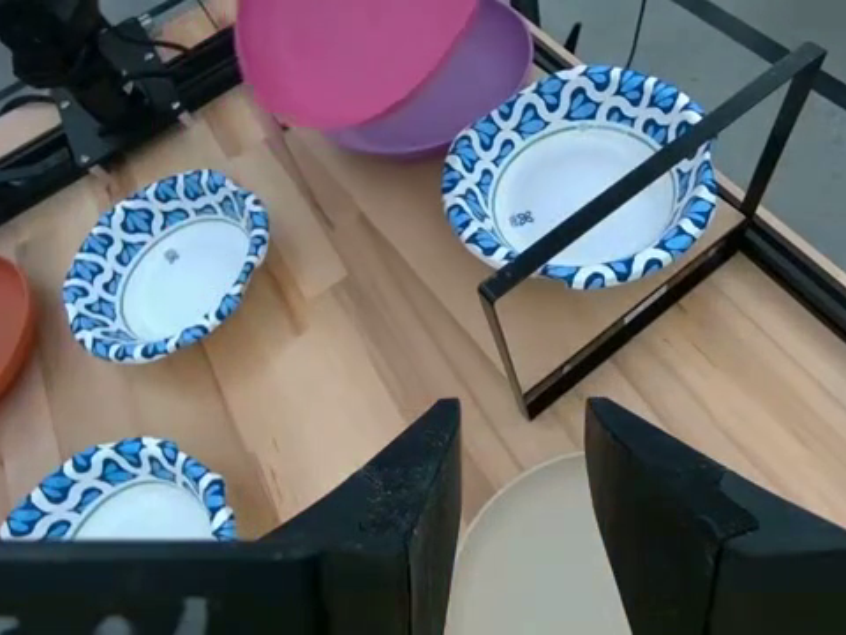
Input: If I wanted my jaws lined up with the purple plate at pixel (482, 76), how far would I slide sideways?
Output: Maybe 7 mm left.
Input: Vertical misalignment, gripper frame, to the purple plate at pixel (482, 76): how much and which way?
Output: Jog 80 mm up.
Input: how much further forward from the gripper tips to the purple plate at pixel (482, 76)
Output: The purple plate at pixel (482, 76) is 424 mm ahead.
